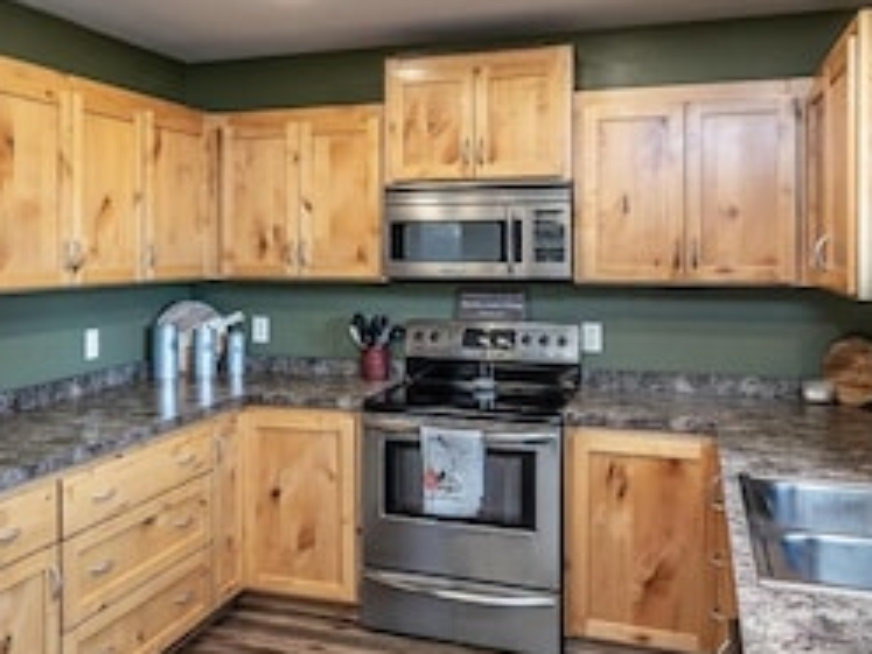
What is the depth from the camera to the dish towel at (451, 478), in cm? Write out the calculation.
Edge pixels: (451, 428), (451, 519)
True size parallel to the image plane: about 33.8 cm
Apparent size = 519 - 428 = 91 px
Focal length: about 940 px
Depth = focal length * true size / apparent size = 940 * 33.8 / 91 = 349.1 cm
